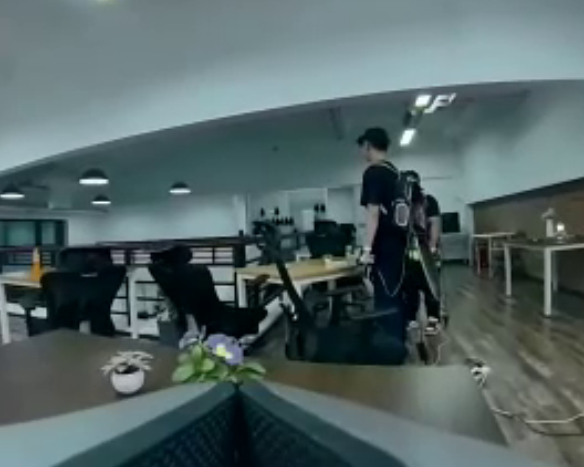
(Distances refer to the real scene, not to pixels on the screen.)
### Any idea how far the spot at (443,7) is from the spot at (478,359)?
2.87 m.

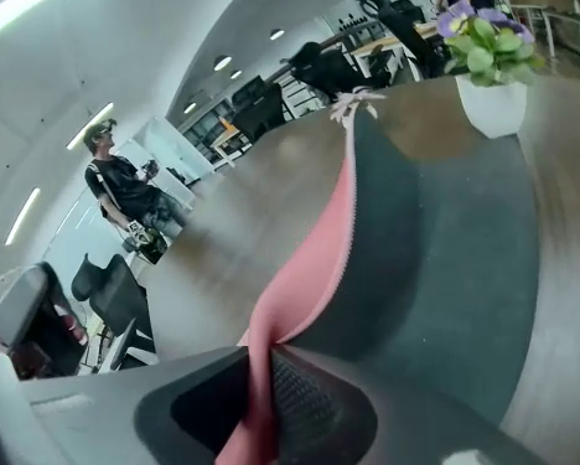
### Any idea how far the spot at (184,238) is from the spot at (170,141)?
5.70 m.

